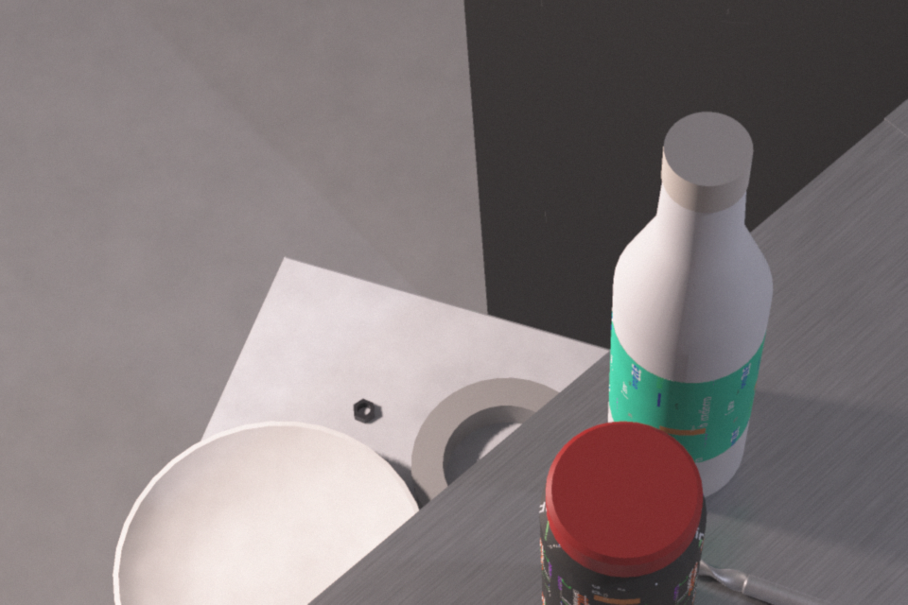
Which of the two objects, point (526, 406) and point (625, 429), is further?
point (526, 406)

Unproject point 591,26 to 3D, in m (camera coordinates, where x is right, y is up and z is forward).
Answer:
(0.111, 0.221, 1.570)

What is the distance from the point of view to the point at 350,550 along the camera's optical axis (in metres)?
1.177

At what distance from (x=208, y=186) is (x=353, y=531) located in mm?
1178

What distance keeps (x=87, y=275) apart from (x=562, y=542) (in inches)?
64.36

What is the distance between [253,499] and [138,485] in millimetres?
956

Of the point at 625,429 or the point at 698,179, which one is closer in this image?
the point at 698,179

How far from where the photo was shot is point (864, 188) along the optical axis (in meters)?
0.918

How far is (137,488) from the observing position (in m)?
2.118

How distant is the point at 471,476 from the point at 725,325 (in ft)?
0.590

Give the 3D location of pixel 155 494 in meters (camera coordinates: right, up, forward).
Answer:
(-0.178, -0.115, 1.167)

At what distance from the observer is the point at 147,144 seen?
2337 mm

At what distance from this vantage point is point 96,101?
2371 millimetres

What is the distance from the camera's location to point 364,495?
1.178 meters

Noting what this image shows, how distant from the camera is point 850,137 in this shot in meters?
1.577

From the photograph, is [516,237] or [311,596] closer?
[311,596]

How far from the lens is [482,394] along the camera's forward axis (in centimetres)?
120.2
